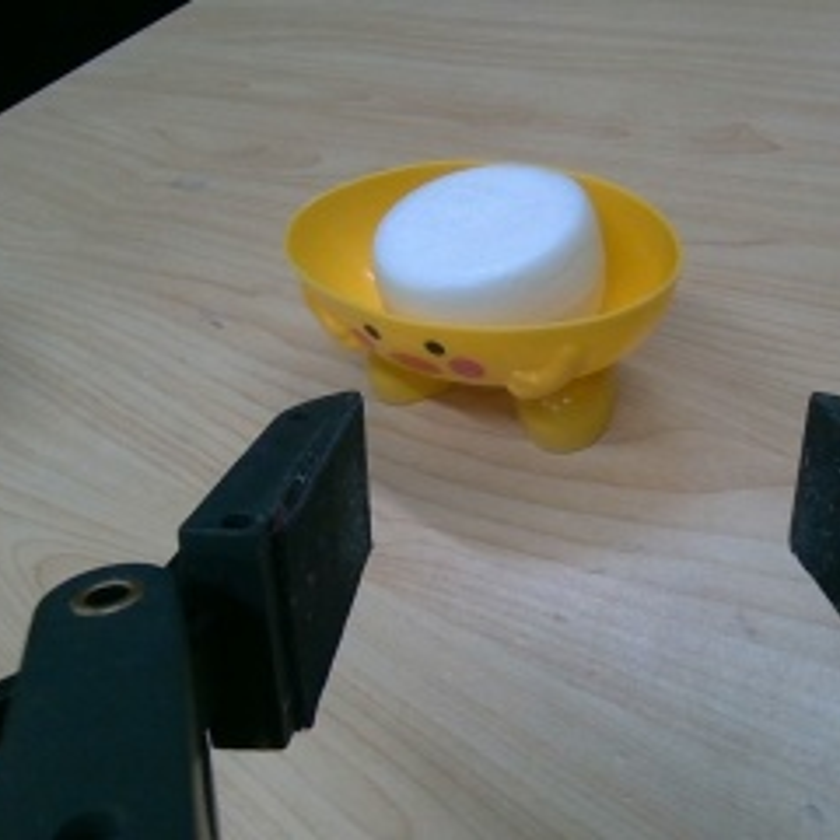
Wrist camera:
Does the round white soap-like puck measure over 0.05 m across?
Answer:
Yes.
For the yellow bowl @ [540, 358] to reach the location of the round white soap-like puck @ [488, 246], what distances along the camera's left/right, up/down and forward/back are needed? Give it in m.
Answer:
left by 0.014 / up by 0.030 / forward by 0.004
